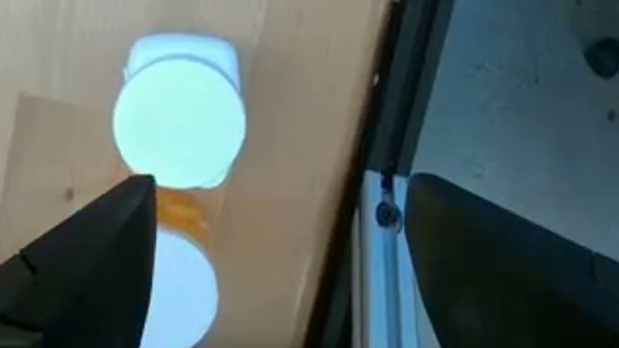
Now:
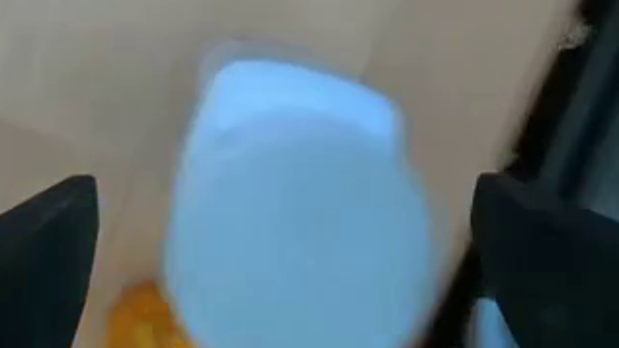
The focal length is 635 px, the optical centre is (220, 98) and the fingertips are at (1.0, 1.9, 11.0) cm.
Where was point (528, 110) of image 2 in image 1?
[377, 46]
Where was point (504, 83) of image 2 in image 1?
[355, 31]
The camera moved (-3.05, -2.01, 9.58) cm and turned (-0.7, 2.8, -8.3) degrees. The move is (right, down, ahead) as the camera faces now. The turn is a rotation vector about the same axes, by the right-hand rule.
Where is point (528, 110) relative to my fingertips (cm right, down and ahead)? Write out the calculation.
In image 1: (377, 46)
Lens distortion: small
Corrected for the turn = (377, 46) rotated by (0.7, -2.8, 8.3) degrees = (351, 60)
Shift in x = 351 - 528 = -177 px
Pixels from centre = 351 - 220 = 131 px
Depth = (focal length * move right - pixels from centre * move ahead) / shift = (635 * (-3.05) - 131 * 9.58) / (-177) = (-1936.75 - 1254.98) / (-177) = -3191.73 / (-177) = 18.0 cm
Right of the camera = (x - centre x) * depth / focal length = (528 - 220) * 18.0 / 635 = 8.7 cm
Down from the camera = (y - centre y) * depth / focal length = (110 - 98) * 18.0 / 635 = 0.3 cm
From the fingertips = (right, down, depth) - fingertips = (8.7, 0.3, 18.0) - (1.0, 1.9, 11.0) = (7.7, -1.6, 7.0) cm
Between the fingers? no
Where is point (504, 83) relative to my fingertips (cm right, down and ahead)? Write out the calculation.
In image 1: (355, 31)
Lens distortion: small
Corrected for the turn = (355, 31) rotated by (0.7, -2.8, 8.3) degrees = (332, 42)
Shift in x = 332 - 504 = -172 px
Pixels from centre = 332 - 220 = 112 px
Depth = (focal length * move right - pixels from centre * move ahead) / shift = (635 * (-3.05) - 112 * 9.58) / (-172) = (-1936.75 - 1072.96) / (-172) = -3009.71 / (-172) = 17.5 cm
Right of the camera = (x - centre x) * depth / focal length = (504 - 220) * 17.5 / 635 = 7.8 cm
Down from the camera = (y - centre y) * depth / focal length = (83 - 98) * 17.5 / 635 = -0.4 cm
From the fingertips = (right, down, depth) - fingertips = (7.8, -0.4, 17.5) - (1.0, 1.9, 11.0) = (6.8, -2.3, 6.5) cm
Between the fingers? no
